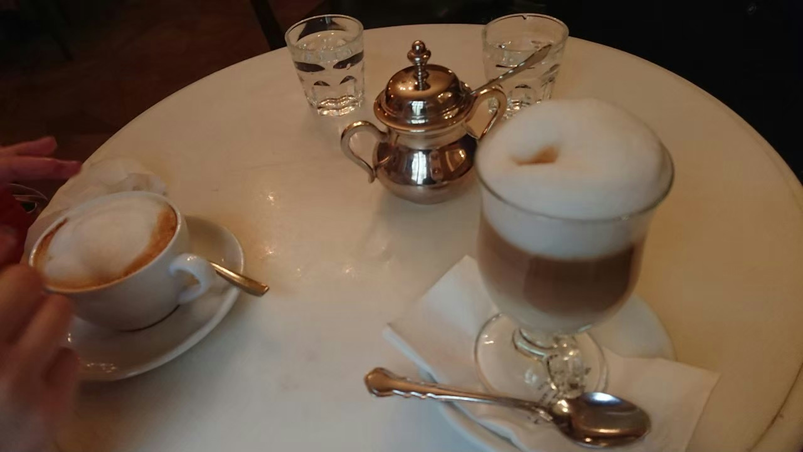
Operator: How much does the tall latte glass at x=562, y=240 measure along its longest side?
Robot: 15.3 cm
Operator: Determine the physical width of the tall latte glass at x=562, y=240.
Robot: 8.3 cm
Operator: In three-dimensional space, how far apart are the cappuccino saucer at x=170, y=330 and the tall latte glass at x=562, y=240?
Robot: 25.1 cm
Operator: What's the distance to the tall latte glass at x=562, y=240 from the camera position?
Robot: 43.6 cm
